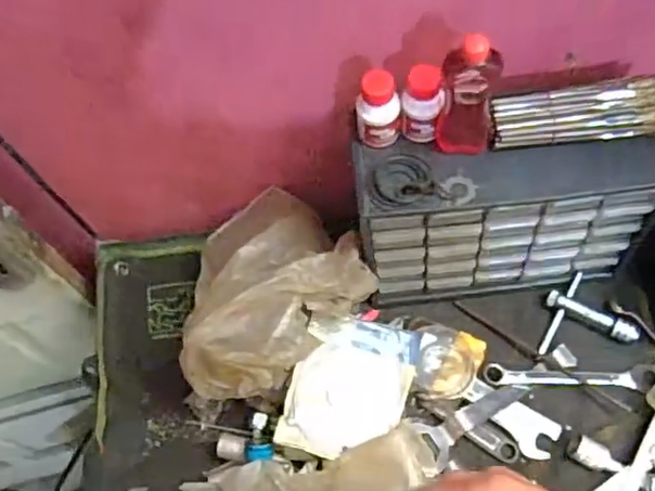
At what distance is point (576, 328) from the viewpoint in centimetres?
72.9

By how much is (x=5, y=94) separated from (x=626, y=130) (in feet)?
1.885

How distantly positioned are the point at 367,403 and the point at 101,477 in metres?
0.304

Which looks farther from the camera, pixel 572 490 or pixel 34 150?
pixel 34 150

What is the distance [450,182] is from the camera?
615 millimetres

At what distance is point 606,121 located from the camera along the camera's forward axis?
23.65 inches

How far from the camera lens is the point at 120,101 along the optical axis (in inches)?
27.23

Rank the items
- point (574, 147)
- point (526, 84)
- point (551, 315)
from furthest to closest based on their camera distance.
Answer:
1. point (551, 315)
2. point (526, 84)
3. point (574, 147)

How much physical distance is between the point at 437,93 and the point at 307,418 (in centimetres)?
34.4

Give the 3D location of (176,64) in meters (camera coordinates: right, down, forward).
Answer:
(-0.137, -0.163, 0.653)

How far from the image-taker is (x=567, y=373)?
0.710 metres

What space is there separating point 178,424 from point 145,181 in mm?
289

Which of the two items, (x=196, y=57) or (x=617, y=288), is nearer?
(x=196, y=57)

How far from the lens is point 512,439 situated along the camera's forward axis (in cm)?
68.5

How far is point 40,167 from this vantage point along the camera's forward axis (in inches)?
29.47

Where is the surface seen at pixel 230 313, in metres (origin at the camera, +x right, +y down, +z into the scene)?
(-0.088, 0.067, 0.611)

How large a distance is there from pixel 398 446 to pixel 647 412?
0.292 m

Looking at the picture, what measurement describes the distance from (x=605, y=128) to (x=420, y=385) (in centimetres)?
31.6

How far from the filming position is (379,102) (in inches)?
23.43

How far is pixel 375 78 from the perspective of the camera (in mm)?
591

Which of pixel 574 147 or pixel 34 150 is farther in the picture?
pixel 34 150

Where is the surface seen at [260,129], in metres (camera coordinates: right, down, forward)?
(-0.069, -0.121, 0.750)

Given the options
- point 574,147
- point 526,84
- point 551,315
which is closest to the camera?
point 574,147
